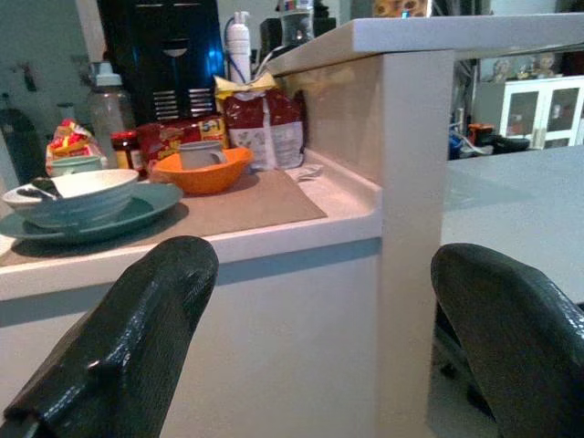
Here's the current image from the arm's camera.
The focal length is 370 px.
front-most of the spot at pixel (427,204), the spot at pixel (188,151): The spot at pixel (427,204)
the spot at pixel (380,402) distance from viewpoint: 59.9 centimetres
the spot at pixel (175,221) z-depth: 50.9 centimetres
depth at the spot at pixel (302,239): 45.0 centimetres
the spot at pixel (557,349) z-depth: 6.0 centimetres
straight-line distance the spot at pixel (380,402) to the spot at pixel (188,151): 51.9 centimetres
dist the spot at pixel (403,297) to the spot at pixel (302,239): 19.3 centimetres
distance the spot at pixel (557,349) to the spot at pixel (175,221): 49.5 centimetres
